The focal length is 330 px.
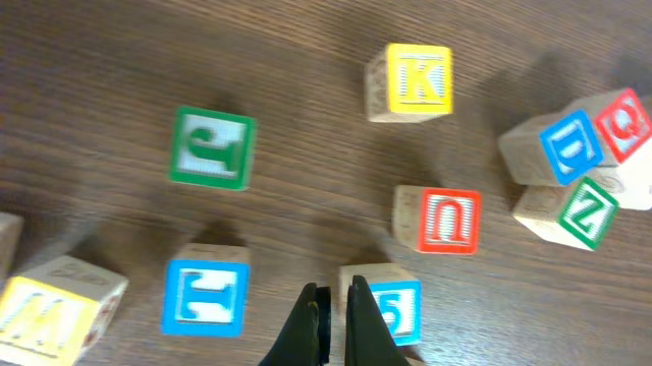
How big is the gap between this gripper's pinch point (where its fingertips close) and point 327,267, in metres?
0.079

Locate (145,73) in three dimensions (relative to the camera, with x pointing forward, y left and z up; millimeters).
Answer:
(153, 85, 51)

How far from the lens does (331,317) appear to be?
0.241 ft

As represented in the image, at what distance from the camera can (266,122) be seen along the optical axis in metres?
0.165

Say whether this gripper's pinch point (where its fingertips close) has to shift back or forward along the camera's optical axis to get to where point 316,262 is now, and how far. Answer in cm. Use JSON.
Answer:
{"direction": "forward", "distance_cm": 7.7}

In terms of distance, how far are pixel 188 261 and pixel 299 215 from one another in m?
0.058

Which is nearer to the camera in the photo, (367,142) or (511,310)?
(367,142)

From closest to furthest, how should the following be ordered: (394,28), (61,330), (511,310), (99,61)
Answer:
(61,330)
(99,61)
(394,28)
(511,310)

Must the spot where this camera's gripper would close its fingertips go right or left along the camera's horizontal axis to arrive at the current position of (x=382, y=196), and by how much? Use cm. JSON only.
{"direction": "right", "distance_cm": 3.1}

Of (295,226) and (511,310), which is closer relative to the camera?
(295,226)

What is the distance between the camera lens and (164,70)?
15.5cm

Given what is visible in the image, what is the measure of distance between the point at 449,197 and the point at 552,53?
125mm

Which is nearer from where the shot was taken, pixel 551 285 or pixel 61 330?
pixel 61 330

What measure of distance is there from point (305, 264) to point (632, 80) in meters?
0.236

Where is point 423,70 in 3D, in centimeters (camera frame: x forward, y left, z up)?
(14.5, -4.3, 5.0)

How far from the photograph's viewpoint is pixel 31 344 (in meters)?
0.120

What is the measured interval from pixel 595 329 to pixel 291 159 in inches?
8.77

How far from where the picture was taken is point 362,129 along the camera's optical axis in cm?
17.5

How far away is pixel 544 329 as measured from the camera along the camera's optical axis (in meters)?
0.203

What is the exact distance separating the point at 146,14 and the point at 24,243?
11.7 cm

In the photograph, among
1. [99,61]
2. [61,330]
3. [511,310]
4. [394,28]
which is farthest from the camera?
[511,310]

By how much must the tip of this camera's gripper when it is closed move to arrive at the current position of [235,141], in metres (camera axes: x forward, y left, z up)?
(0.037, 0.035, 0.050)

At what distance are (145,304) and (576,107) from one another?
0.815 feet

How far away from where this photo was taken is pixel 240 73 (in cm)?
16.2

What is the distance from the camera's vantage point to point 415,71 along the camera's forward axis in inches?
5.69

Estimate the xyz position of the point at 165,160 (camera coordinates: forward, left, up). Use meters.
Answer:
(0.156, 0.076, 0.011)

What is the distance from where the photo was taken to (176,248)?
159mm
